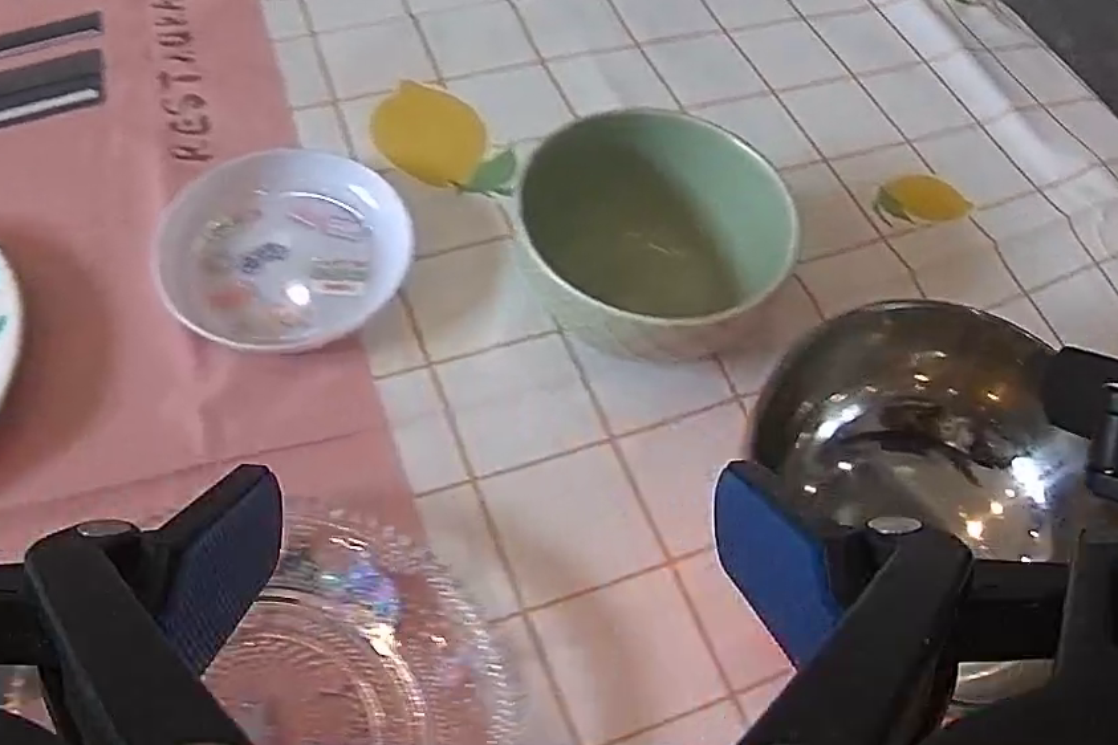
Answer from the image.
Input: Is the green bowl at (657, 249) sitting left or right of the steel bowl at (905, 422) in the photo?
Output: left
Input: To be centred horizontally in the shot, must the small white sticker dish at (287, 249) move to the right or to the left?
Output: right
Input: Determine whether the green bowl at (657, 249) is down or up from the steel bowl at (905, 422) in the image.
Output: up
